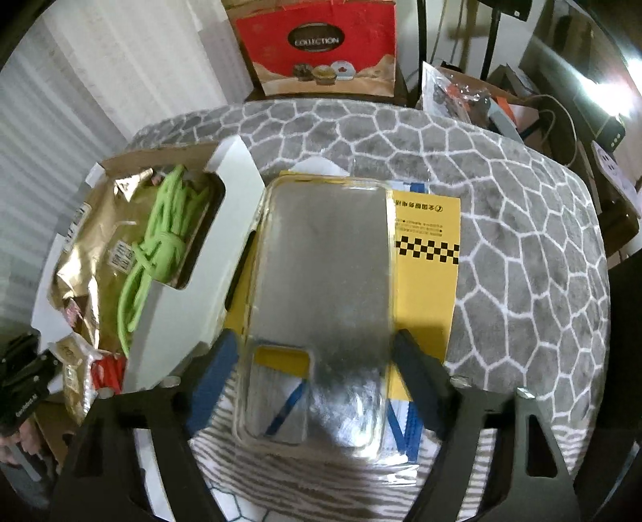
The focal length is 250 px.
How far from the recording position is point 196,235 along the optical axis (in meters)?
0.103

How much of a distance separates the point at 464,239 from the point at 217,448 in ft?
0.658

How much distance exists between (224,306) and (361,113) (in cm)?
18.8

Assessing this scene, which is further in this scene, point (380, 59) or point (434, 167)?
point (380, 59)

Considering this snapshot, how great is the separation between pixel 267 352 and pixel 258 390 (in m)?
0.023

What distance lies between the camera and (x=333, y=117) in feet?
0.608

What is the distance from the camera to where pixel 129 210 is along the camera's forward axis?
12.5 cm

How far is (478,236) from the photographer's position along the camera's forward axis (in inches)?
5.23

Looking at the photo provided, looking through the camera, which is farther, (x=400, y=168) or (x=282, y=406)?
(x=400, y=168)

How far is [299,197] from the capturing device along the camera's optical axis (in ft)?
0.486

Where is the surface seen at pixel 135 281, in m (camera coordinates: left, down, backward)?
(0.110, 0.010, -0.121)

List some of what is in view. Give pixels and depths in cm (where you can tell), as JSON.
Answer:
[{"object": "clear phone case", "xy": [325, 281]}, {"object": "red bag", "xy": [321, 48]}, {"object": "yellow card", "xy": [427, 257], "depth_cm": 12.9}]

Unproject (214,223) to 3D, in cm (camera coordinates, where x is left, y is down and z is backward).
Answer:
(4.6, -1.9, -10.6)

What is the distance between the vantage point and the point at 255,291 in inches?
5.24

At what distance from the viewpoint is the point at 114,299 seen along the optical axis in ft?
0.396

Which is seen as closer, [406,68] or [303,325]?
[303,325]

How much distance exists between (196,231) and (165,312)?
0.132ft

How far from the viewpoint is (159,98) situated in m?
0.304
